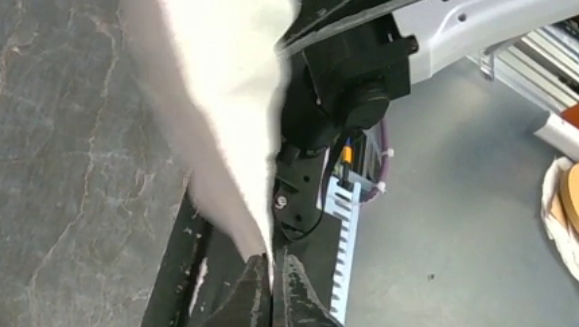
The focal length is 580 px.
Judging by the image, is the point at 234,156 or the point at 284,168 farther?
the point at 284,168

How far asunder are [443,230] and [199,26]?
1.650ft

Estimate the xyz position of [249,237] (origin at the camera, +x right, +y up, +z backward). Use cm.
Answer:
(-0.8, -1.5, -11.7)

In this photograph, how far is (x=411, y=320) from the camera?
1.650 feet

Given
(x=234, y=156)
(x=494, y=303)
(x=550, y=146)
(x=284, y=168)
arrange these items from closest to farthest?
(x=234, y=156) < (x=284, y=168) < (x=494, y=303) < (x=550, y=146)

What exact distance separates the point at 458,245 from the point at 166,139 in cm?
31.1

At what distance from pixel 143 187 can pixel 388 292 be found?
229 millimetres

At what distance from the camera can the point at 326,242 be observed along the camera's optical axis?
49.1 cm

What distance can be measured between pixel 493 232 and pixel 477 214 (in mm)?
27

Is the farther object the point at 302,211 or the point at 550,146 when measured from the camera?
the point at 550,146

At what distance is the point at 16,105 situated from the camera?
15.73 inches

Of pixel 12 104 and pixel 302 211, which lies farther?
pixel 302 211

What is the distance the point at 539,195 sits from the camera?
0.701 metres

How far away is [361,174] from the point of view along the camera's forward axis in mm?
549

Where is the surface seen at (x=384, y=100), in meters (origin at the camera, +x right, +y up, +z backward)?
(0.066, 0.044, -0.413)

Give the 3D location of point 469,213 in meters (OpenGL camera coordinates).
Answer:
(0.189, -0.053, -0.613)

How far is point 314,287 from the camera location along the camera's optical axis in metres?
0.461

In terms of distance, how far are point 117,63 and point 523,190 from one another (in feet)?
1.582

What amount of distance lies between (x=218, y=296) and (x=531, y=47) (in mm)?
660

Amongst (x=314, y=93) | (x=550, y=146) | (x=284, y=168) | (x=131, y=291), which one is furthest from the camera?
(x=550, y=146)

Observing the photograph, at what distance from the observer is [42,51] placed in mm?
428

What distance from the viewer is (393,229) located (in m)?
0.542

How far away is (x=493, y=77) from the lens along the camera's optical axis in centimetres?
76.8
